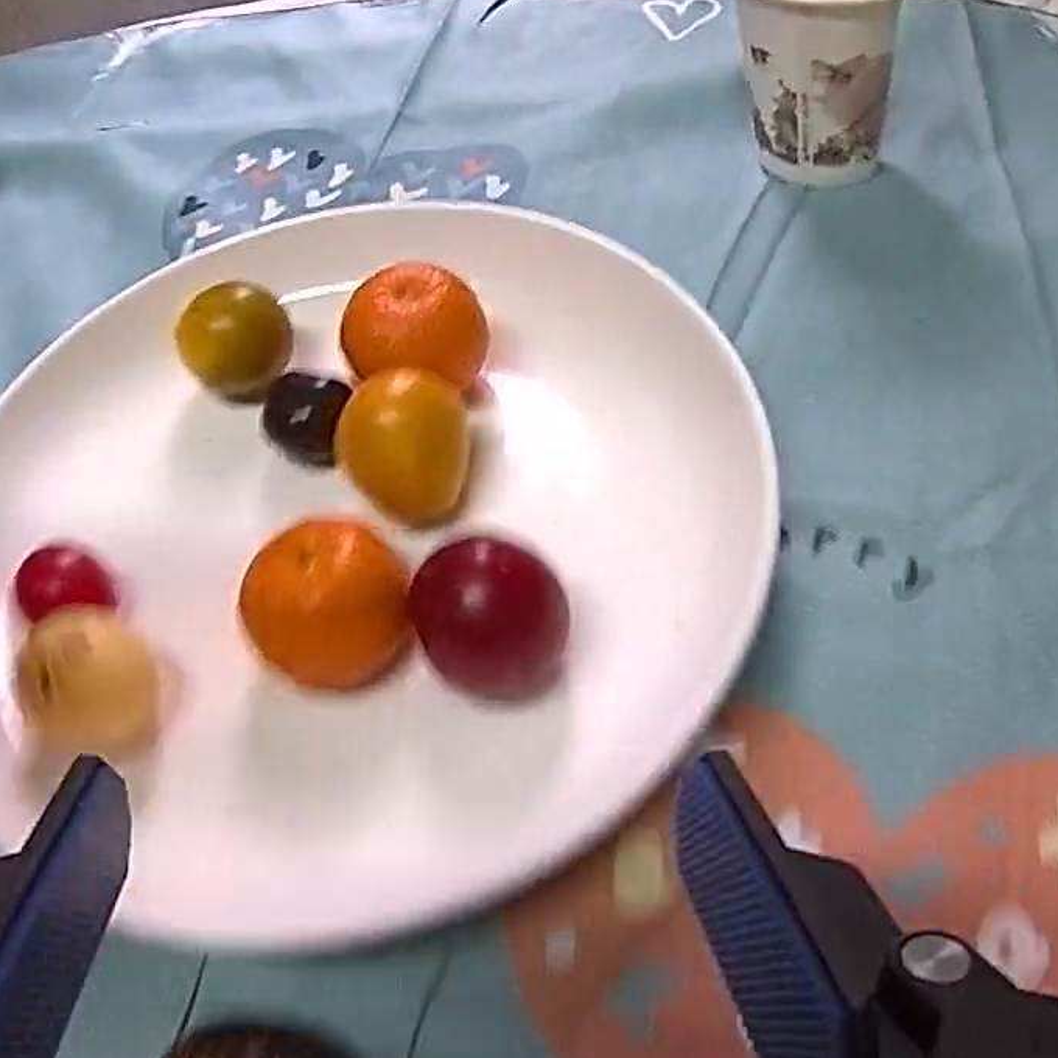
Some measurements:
Given the orange located at <321, 593> and the cup located at <812, 17>, return the one farther from the camera.
[A] the cup
[B] the orange
Answer: [A]
Would you mind estimating how wide the orange located at <321, 593> is?
[A] 1.2 cm
[B] 4.2 cm
[C] 1.8 cm
[D] 2.7 cm
Answer: [B]
How far is the white oval plate from where the picture was taken?
[A] 13.5 cm
[B] 65.7 cm
[C] 22.9 cm
[D] 38.8 cm
Answer: [C]
